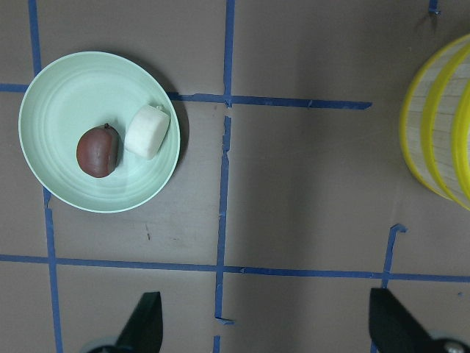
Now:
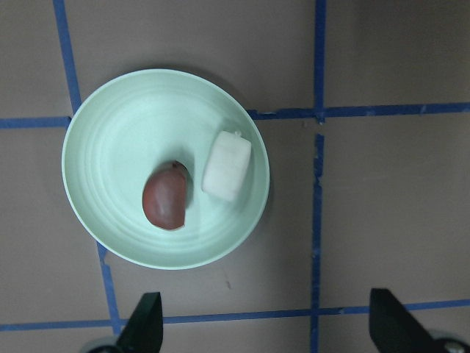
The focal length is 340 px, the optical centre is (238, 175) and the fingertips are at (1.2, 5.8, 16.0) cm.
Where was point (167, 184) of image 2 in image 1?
[96, 139]
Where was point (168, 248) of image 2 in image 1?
[98, 197]
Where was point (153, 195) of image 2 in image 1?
[85, 148]
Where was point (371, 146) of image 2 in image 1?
[268, 130]
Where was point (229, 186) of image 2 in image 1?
[144, 144]
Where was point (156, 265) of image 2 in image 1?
[86, 209]
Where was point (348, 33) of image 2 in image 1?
[250, 39]
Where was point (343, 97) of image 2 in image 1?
[246, 88]
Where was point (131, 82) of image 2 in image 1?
[78, 61]
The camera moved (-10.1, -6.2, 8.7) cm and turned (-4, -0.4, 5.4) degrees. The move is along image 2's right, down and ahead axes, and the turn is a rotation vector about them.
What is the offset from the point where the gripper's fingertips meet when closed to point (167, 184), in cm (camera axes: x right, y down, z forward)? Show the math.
Match in image 1: (96, 139)
Lens distortion: small
Without the rotation = (96, 139) rotated by (4, 0.4, -5.4) degrees = (94, 129)
Shift in x = 94 - 167 = -73 px
Pixels from centre = 94 - 238 = -144 px
Depth = (focal length * move right - pixels from centre * move ahead) / shift = (340 * (-10.1) - (-144) * 8.7) / (-73) = (-3434 - (-1252.8)) / (-73) = -2181.2 / (-73) = 29.9 cm
Right of the camera = (x - centre x) * depth / focal length = (167 - 238) * 29.9 / 340 = -6.2 cm
Down from the camera = (y - centre y) * depth / focal length = (184 - 175) * 29.9 / 340 = 0.8 cm
Offset = (right, down, depth) - fingertips = (-6.2, 0.8, 29.9) - (1.2, 5.8, 16.0) = (-7.4, -5.0, 13.9) cm
Is that point where the fingertips would close? no
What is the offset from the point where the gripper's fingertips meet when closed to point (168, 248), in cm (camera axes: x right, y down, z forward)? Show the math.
Match in image 1: (98, 197)
Lens distortion: small
Without the rotation = (98, 197) rotated by (4, 0.4, -5.4) degrees = (103, 186)
Shift in x = 103 - 168 = -65 px
Pixels from centre = 103 - 238 = -135 px
Depth = (focal length * move right - pixels from centre * move ahead) / shift = (340 * (-10.1) - (-135) * 8.7) / (-65) = (-3434 - (-1174.5)) / (-65) = -2259.5 / (-65) = 34.8 cm
Right of the camera = (x - centre x) * depth / focal length = (168 - 238) * 34.8 / 340 = -7.2 cm
Down from the camera = (y - centre y) * depth / focal length = (248 - 175) * 34.8 / 340 = 7.5 cm
Offset = (right, down, depth) - fingertips = (-7.2, 7.5, 34.8) - (1.2, 5.8, 16.0) = (-8.4, 1.7, 18.8) cm
Is that point where the fingertips would close? no
